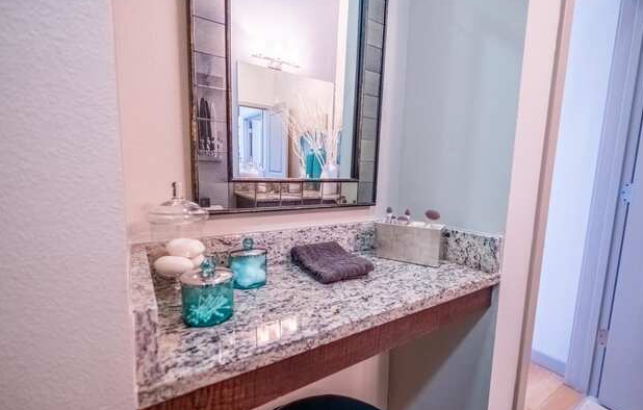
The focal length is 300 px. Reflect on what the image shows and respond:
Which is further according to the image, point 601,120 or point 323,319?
point 601,120

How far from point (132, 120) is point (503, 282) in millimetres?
1060

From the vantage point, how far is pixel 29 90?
28cm

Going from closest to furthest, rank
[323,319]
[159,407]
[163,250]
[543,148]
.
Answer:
1. [159,407]
2. [323,319]
3. [163,250]
4. [543,148]

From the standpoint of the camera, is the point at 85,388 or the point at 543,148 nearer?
the point at 85,388

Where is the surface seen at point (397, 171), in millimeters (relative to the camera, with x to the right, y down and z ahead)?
(292, -128, 1128)

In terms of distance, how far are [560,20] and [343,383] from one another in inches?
53.1

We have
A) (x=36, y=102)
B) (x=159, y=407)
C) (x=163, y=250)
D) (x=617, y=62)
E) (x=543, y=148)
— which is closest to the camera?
(x=36, y=102)

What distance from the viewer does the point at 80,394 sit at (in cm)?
32

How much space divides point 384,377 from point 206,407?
3.13ft

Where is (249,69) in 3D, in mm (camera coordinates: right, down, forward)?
(-194, -365, 798)

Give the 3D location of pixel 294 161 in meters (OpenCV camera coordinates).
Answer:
(-0.08, -0.13, 0.91)

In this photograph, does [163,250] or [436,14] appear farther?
[436,14]

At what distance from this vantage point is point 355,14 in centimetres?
98

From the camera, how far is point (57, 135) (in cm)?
29

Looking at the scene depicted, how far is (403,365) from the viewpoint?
1132mm

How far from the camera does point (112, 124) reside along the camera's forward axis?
1.04 feet

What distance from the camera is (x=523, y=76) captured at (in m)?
0.79

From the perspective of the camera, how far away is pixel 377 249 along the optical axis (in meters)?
1.00

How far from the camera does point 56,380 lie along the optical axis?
1.01ft

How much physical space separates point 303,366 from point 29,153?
486 millimetres

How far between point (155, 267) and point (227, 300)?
0.20 meters

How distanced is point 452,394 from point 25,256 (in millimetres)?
1124
